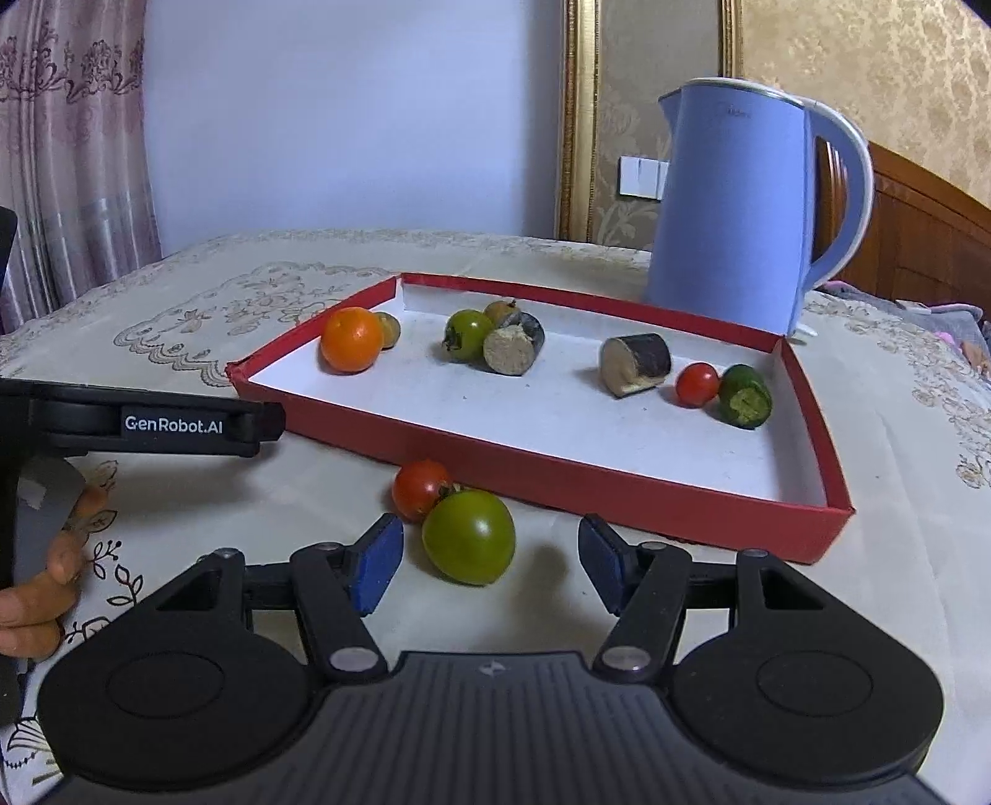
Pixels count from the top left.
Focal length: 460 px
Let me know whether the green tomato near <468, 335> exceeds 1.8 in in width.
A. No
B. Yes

A. No

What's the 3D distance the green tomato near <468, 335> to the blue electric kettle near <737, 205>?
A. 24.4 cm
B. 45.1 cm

A. 24.4 cm

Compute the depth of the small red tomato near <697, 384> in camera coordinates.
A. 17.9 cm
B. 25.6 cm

B. 25.6 cm

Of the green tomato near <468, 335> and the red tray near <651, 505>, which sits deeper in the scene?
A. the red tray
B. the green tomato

B. the green tomato

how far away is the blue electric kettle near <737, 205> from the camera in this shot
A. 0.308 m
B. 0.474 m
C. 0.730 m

A. 0.308 m

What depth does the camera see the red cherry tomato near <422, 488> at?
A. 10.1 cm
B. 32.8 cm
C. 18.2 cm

C. 18.2 cm

